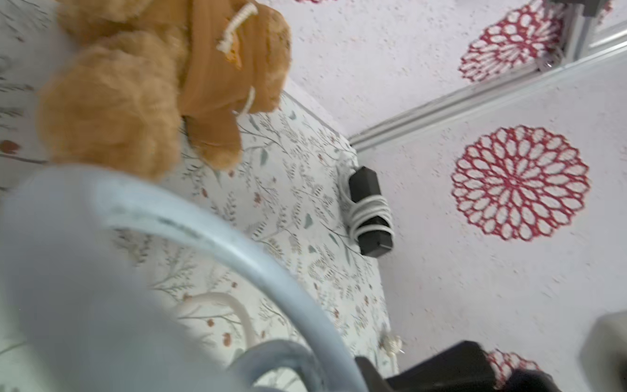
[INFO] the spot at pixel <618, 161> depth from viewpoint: 58.6cm
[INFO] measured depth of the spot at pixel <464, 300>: 65.4cm
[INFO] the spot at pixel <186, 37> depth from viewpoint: 22.7cm
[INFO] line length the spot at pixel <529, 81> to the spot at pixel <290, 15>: 49.0cm
